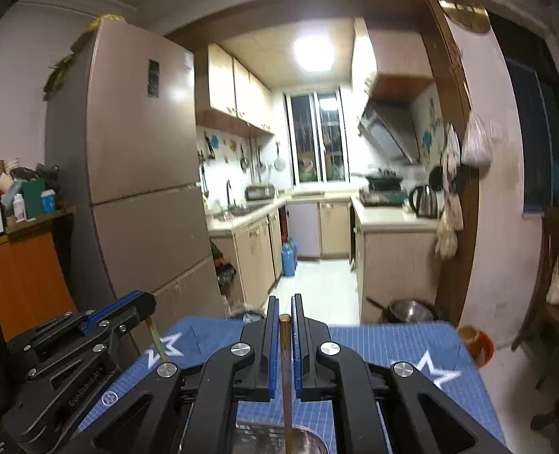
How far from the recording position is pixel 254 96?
7.813ft

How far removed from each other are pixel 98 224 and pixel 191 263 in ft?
1.575

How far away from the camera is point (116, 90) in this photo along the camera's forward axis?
1.868ft

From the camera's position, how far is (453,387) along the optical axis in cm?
28.2

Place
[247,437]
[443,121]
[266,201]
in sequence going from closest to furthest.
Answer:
[247,437]
[443,121]
[266,201]

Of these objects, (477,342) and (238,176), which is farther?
(238,176)

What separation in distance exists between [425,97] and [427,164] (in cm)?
49.7

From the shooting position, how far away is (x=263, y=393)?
0.193 feet

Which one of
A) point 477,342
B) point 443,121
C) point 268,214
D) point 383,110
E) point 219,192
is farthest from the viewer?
point 219,192

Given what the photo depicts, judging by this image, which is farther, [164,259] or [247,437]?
[164,259]

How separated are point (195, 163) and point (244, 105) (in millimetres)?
1410

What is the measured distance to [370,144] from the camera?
2861 millimetres

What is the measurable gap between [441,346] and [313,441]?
0.410 meters

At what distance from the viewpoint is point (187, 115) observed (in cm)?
94.8

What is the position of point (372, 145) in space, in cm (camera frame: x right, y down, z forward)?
(120.6, -107.1, 284.2)

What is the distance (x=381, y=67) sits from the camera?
3.486ft

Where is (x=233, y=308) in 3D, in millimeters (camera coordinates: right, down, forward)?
(-334, 579, 1628)

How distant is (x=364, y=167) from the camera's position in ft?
9.704

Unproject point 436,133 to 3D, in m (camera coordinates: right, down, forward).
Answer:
(1.002, -0.617, 1.222)

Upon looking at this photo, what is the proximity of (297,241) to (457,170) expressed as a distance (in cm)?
219.1

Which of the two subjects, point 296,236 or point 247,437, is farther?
point 296,236

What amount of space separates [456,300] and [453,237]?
0.374 meters

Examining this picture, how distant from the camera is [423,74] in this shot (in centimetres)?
99.8
